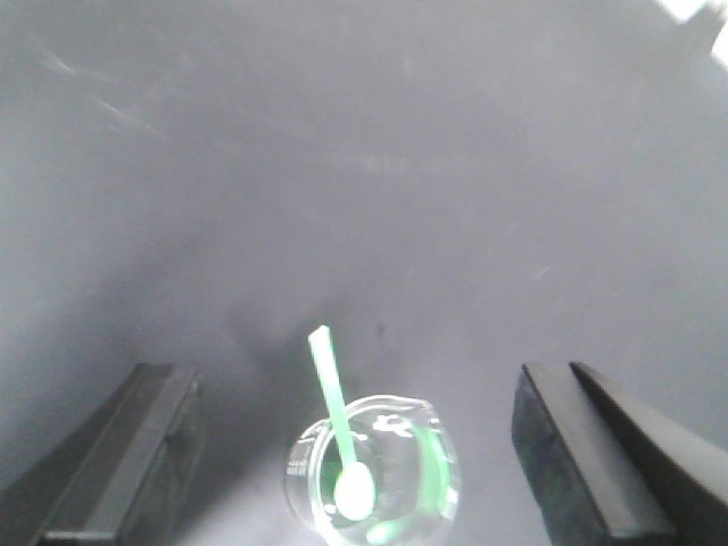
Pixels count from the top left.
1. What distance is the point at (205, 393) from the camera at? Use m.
0.223
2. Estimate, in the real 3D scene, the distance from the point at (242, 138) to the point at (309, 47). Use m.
0.068
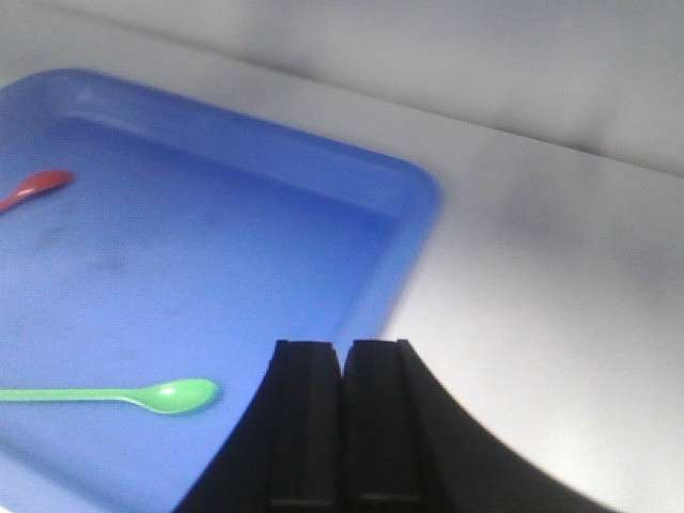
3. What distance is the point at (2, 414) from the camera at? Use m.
0.232
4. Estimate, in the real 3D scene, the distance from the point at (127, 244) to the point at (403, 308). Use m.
0.166
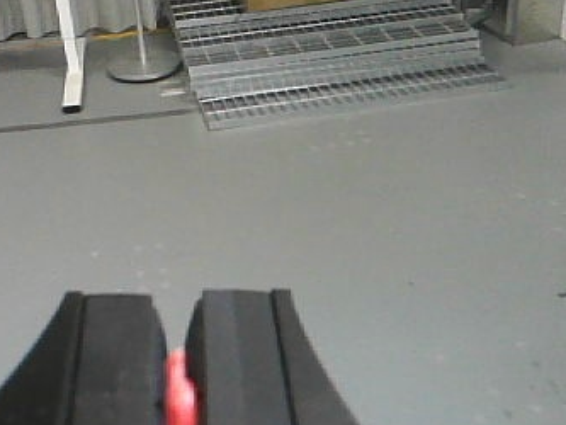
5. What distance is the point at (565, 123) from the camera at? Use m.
2.482
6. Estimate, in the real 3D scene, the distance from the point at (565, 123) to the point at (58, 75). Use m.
1.669
